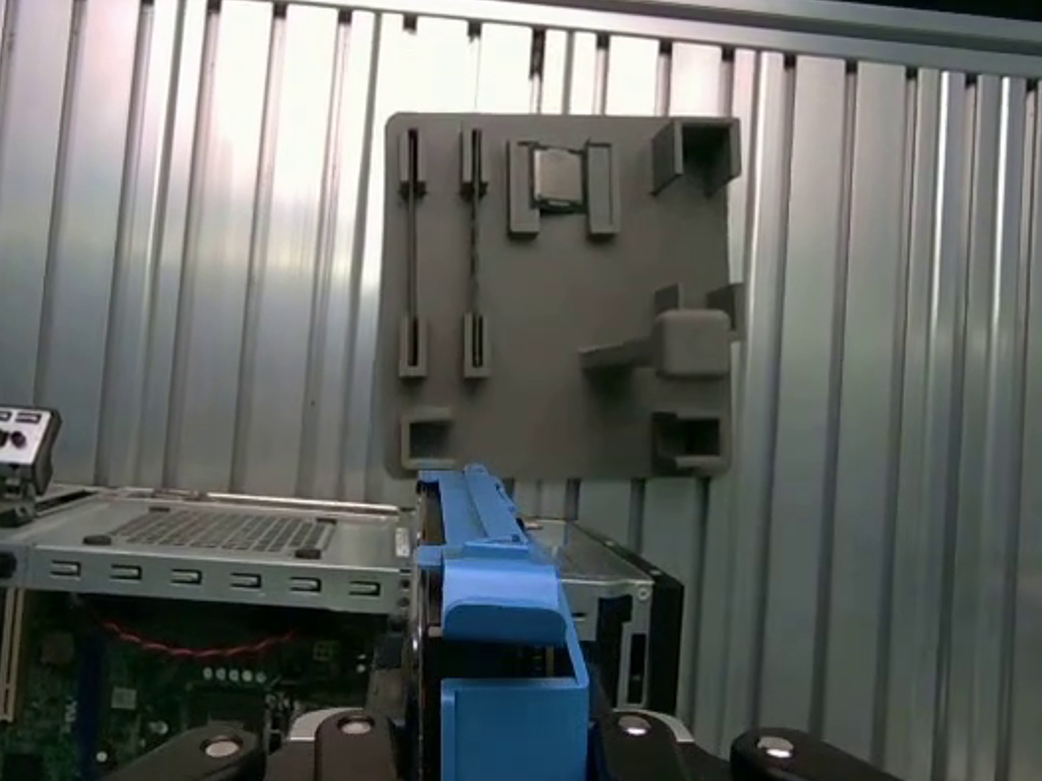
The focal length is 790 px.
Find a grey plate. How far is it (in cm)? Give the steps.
Pixel: (562, 301)
Endpoints: (558, 483), (564, 117)
Size in the image = √((564 − 558)² + (483 − 117)²) = 366 px
Actual size ≈ 21.7 cm
Depth = focal length × actual size / size in the image = 790 × 21.7 / 366 = 46.8 cm
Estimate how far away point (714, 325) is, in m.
0.33
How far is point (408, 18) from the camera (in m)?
0.48
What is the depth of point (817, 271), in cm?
47.7
